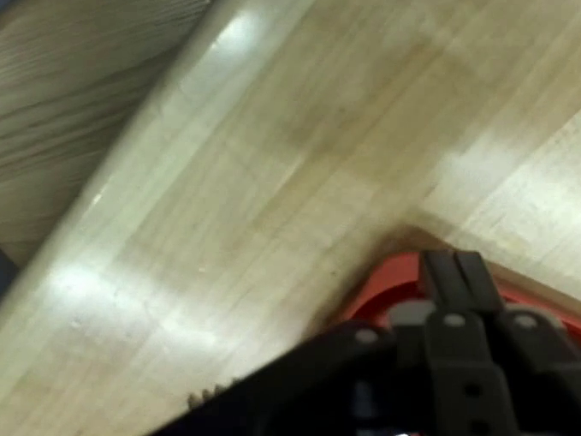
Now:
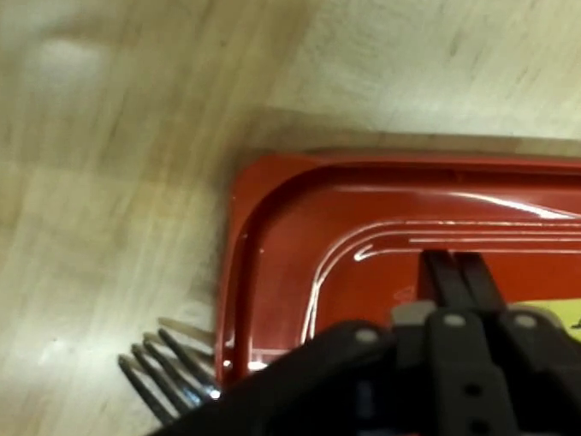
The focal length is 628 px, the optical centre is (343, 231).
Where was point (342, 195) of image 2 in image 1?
hidden
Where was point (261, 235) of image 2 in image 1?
hidden
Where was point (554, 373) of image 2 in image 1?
on the gripper
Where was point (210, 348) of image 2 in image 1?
out of view
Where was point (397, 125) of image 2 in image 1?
hidden
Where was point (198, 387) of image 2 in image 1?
out of view
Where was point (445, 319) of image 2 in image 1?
on the gripper
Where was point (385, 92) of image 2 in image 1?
hidden
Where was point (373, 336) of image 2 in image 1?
on the gripper
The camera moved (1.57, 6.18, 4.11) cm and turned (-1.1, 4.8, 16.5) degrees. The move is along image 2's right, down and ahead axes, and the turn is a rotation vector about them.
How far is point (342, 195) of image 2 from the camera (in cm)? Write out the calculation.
Same point in image 1: hidden, so can't triangulate
Depth by eye ≈ 18.4 cm
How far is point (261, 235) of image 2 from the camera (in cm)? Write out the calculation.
Same point in image 1: hidden, so can't triangulate
Depth by eye ≈ 18.6 cm
